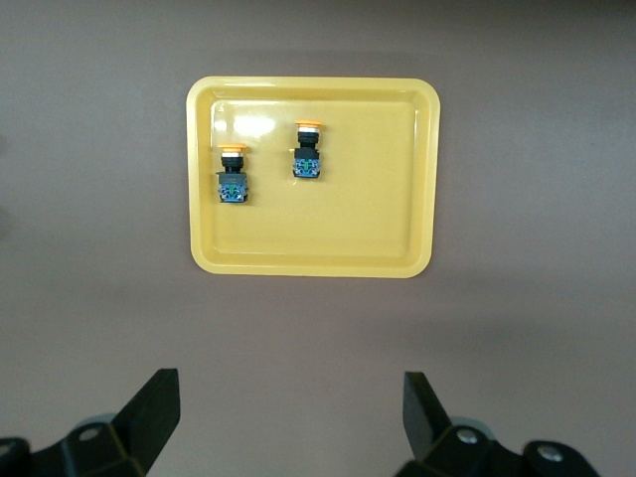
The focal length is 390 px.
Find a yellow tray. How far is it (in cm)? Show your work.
Location: (359, 221)
Endpoints: (188, 174), (434, 178)
Size in the image = √((434 - 188)² + (178 - 174)²) = 246 px
Real size ≈ 33.7 cm
Depth = focal length × real size / size in the image = 390 × 33.7 / 246 = 53.4 cm
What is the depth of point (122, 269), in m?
0.57
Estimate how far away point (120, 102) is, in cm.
54.0
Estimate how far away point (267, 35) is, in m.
0.52
